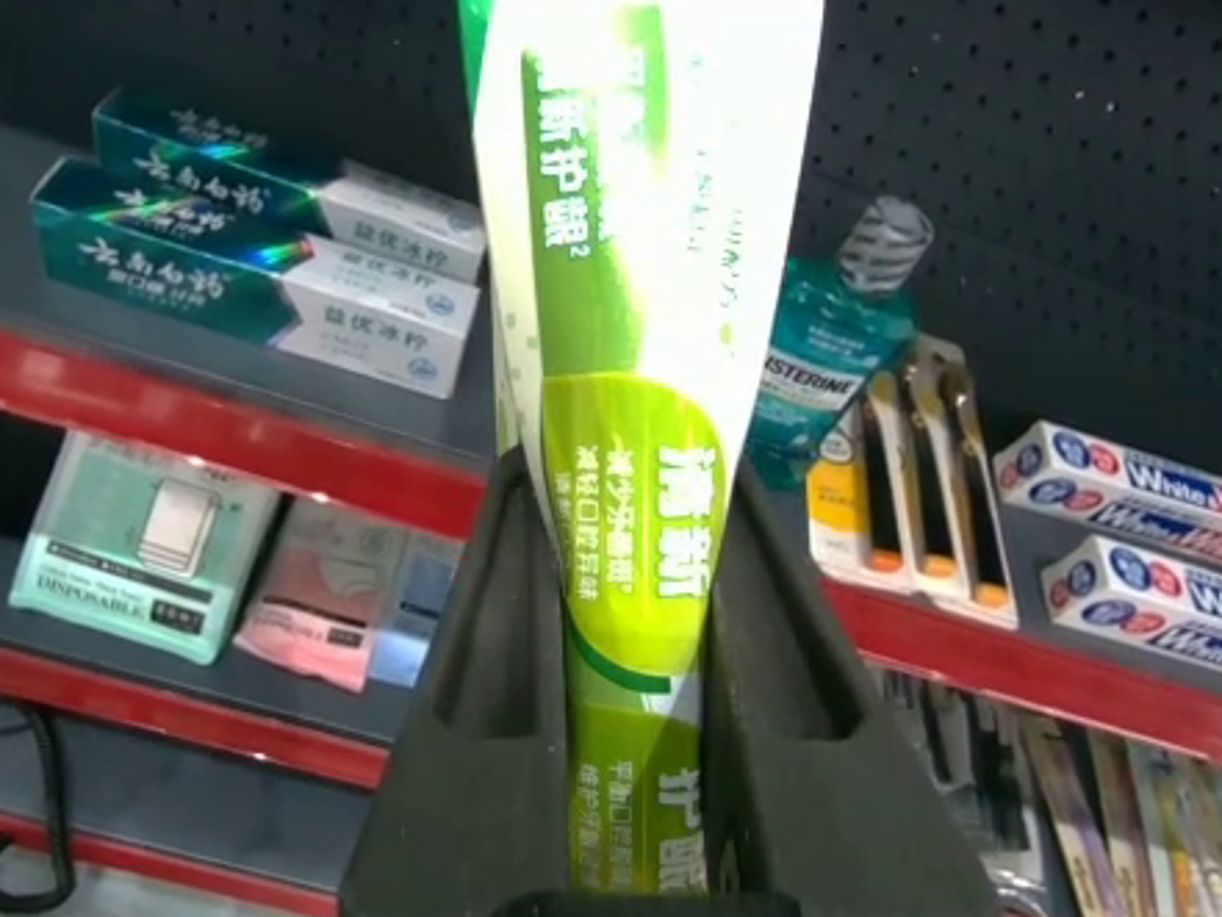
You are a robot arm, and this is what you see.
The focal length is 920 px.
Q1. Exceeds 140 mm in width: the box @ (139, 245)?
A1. no

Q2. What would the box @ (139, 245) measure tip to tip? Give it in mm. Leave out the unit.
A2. 212

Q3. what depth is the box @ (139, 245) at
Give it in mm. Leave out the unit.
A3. 444

